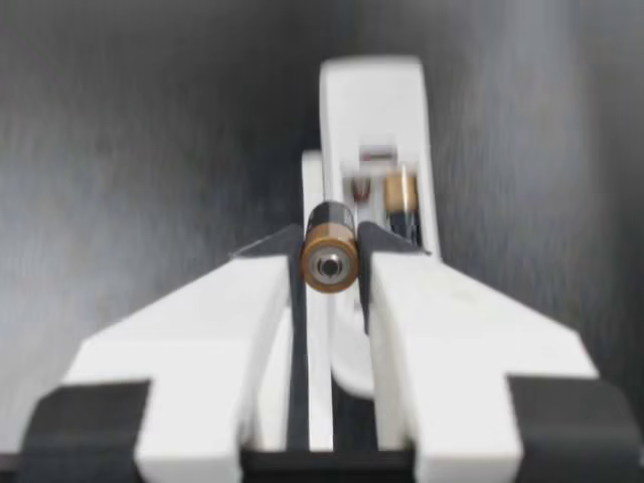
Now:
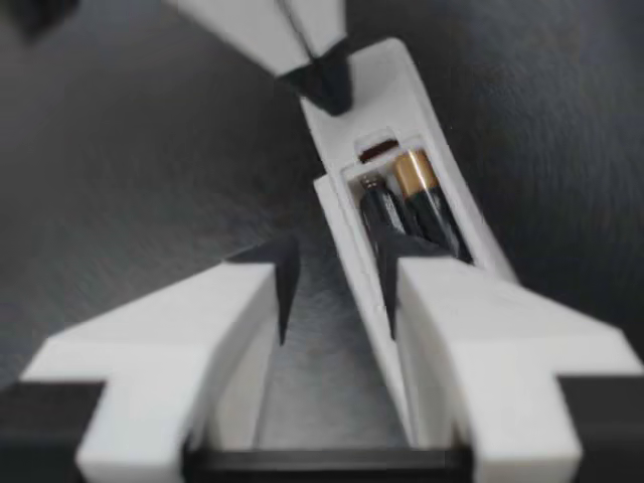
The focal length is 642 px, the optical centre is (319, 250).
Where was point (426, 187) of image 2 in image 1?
[406, 208]
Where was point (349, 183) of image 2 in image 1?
[344, 179]
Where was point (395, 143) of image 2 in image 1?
[394, 158]
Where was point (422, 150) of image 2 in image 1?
[414, 175]
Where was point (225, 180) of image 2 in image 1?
[219, 128]
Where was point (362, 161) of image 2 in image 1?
[360, 162]
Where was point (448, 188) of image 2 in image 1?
[425, 213]
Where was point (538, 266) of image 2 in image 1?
hidden
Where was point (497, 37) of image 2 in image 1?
[496, 103]
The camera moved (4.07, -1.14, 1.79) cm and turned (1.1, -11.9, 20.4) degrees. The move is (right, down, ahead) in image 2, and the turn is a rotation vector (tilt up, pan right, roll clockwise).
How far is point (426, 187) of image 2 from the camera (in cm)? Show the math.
Match in image 1: (406, 208)
Lens distortion: small
Corrected for the turn = (406, 208) rotated by (-1.1, 11.9, -20.4) degrees = (525, 165)
Shift in x = 525 - 426 = 99 px
Pixels from centre = 525 - 319 = 206 px
Depth = (focal length * move right - pixels from centre * move ahead) / shift = (642 * 4.07 - 206 * 1.79) / 99 = (2612.94 - 368.74) / 99 = 2244.2 / 99 = 22.7 cm
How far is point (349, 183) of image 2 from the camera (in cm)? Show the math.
Match in image 1: (344, 179)
Lens distortion: small
Corrected for the turn = (344, 179) rotated by (-1.1, 11.9, -20.4) degrees = (452, 161)
Shift in x = 452 - 349 = 103 px
Pixels from centre = 452 - 319 = 133 px
Depth = (focal length * move right - pixels from centre * move ahead) / shift = (642 * 4.07 - 133 * 1.79) / 103 = (2612.94 - 238.07) / 103 = 2374.87 / 103 = 23.1 cm
